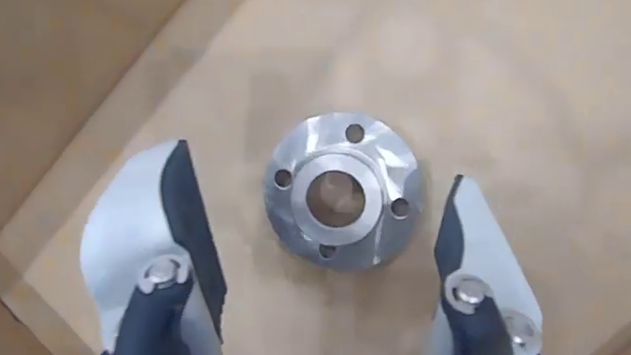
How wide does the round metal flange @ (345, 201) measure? ~54 millimeters
